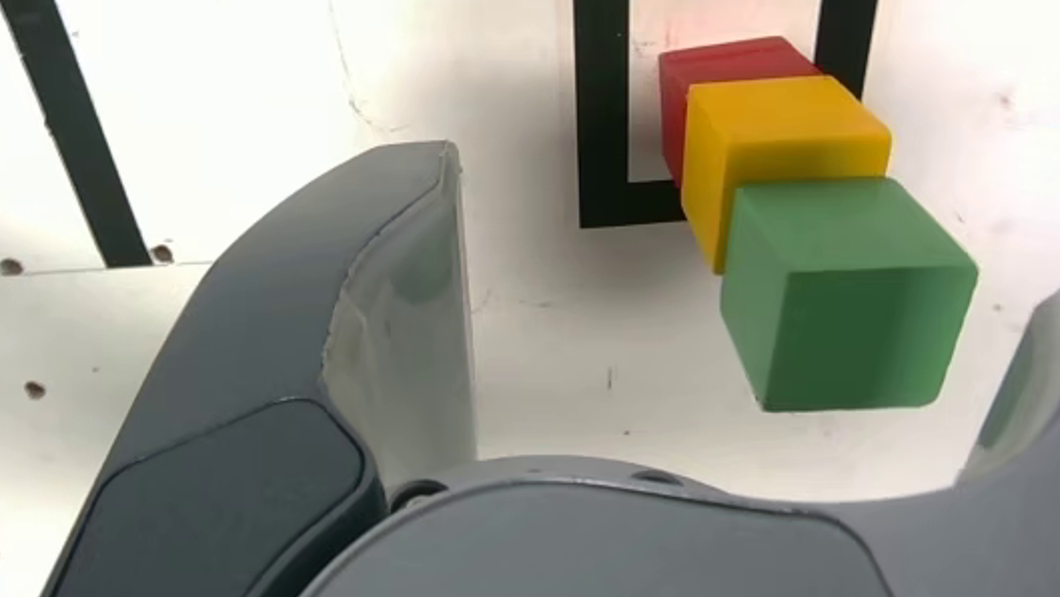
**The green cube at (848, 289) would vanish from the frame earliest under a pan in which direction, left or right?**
left

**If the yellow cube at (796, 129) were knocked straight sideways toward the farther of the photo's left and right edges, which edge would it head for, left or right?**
left

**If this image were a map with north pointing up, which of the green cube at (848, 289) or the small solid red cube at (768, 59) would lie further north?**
the small solid red cube

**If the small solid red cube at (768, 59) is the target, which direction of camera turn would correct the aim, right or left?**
right

